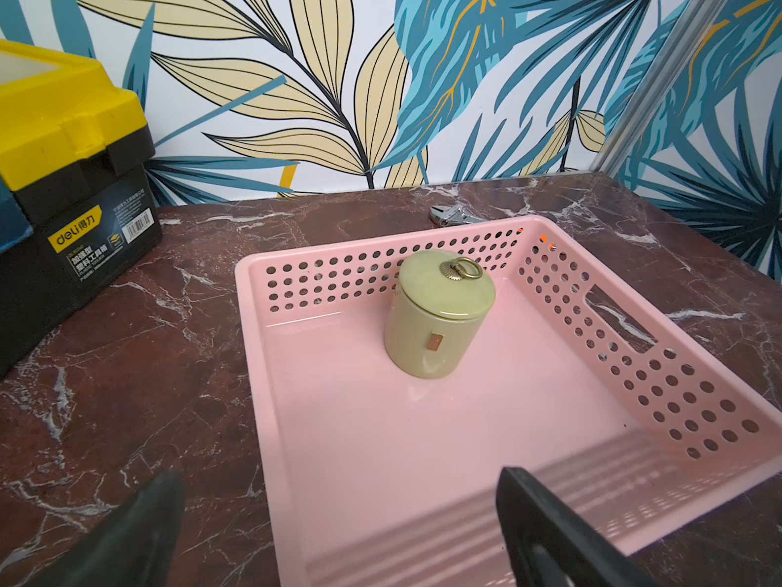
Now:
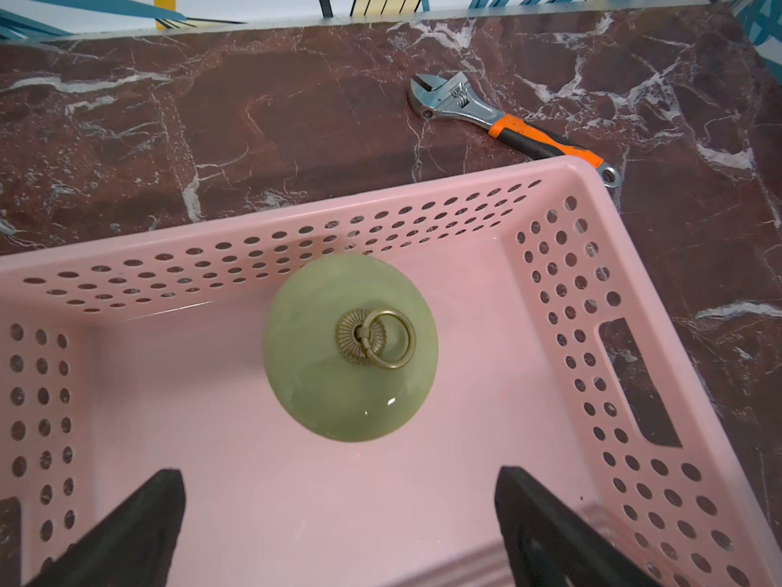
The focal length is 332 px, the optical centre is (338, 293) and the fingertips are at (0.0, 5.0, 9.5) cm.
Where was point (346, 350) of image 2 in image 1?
[447, 273]
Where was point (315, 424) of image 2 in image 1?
[437, 304]
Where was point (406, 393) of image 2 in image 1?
[482, 292]
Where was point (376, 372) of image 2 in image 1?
[465, 282]
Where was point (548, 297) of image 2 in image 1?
[549, 297]
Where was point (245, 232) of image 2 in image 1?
[373, 247]
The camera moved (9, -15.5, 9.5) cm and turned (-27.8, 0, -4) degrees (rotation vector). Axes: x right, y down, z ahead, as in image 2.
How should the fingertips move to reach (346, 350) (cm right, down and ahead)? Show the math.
Match in image 1: (447, 273)
Lens distortion: small
Without the rotation = (447, 273) rotated by (27.8, 0, 4) degrees = (472, 102)
Disparity in y = 102 - 350 = -248 px
Pixels from centre = 102 - 293 = -191 px
Depth = (focal length * move down - pixels from centre * move ahead) / disparity = (332 * (-15.5) - (-191) * 9.5) / (-248) = (-5146 - (-1814.5)) / (-248) = -3331.5 / (-248) = 13.4 cm
Right of the camera = (x - centre x) * depth / focal length = (346 - 338) * 13.4 / 332 = 0.3 cm
Down from the camera = (y - centre y) * depth / focal length = (350 - 293) * 13.4 / 332 = 2.3 cm
From the fingertips = (right, down, depth) - fingertips = (0.3, 2.3, 13.4) - (0.0, 5.0, 9.5) = (0.3, -2.7, 3.9) cm
Between the fingers? no
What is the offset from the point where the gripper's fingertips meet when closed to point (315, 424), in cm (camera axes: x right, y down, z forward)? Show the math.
Match in image 1: (437, 304)
Lens distortion: small
Without the rotation = (437, 304) rotated by (27.8, 0, 4) degrees = (452, 140)
Disparity in y = 140 - 424 = -284 px
Pixels from centre = 140 - 293 = -153 px
Depth = (focal length * move down - pixels from centre * move ahead) / disparity = (332 * (-15.5) - (-153) * 9.5) / (-284) = (-5146 - (-1453.5)) / (-284) = -3692.5 / (-284) = 13.0 cm
Right of the camera ~ -0.9 cm
Down from the camera ~ 4.8 cm
From the fingertips = (right, down, depth) - fingertips = (-0.9, 4.8, 13.0) - (0.0, 5.0, 9.5) = (-0.9, -0.2, 3.5) cm
Between the fingers? no
